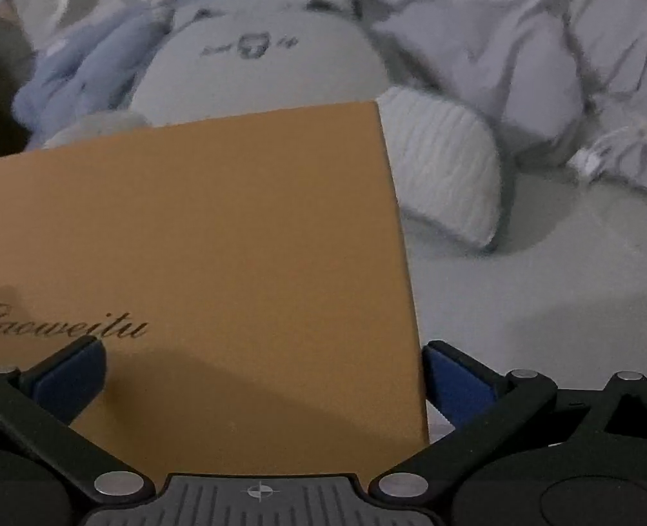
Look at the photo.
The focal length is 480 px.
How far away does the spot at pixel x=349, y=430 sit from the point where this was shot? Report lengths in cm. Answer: about 11.3 centimetres
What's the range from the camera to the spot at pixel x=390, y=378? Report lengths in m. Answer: about 0.121 metres
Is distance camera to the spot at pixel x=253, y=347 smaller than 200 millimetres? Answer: yes
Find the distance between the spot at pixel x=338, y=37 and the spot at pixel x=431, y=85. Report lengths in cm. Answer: about 19.6 centimetres
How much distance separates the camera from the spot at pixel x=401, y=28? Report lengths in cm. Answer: about 85.2 centimetres
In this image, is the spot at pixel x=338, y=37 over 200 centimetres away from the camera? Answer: no
